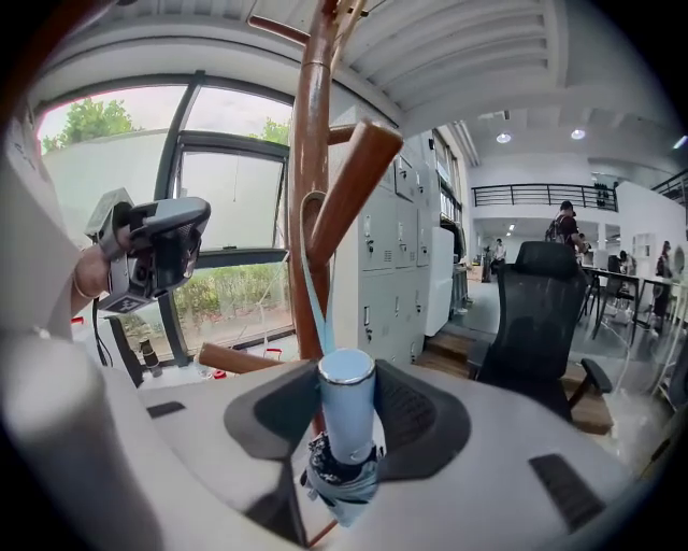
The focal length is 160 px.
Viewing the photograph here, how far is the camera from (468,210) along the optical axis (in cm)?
432.5

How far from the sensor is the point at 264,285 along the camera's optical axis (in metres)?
1.352

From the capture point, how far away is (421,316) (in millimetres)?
1303

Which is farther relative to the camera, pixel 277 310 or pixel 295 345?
pixel 277 310

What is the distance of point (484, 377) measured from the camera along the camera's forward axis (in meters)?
0.627

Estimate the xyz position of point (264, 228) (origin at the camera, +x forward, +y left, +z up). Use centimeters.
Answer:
(131.9, 72.3, 44.2)

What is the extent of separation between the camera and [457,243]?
2.384 m

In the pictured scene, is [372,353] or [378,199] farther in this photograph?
[372,353]

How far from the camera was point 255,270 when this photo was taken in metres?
1.264

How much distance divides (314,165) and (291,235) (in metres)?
0.056

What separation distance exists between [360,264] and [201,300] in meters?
1.236

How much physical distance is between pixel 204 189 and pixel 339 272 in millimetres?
1166

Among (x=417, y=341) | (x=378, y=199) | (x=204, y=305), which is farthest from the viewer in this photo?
(x=417, y=341)

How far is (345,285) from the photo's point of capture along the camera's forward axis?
31.79 inches

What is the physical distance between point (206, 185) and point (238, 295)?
35.20 inches

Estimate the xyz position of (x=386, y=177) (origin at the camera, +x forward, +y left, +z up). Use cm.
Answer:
(80.8, -22.4, 56.7)

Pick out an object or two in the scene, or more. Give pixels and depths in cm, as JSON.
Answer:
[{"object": "brown coat stand", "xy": [309, 163], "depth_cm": 10.5}, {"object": "folded umbrella", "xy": [349, 410], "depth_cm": 8.4}]

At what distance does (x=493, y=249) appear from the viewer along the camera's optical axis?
4129 mm
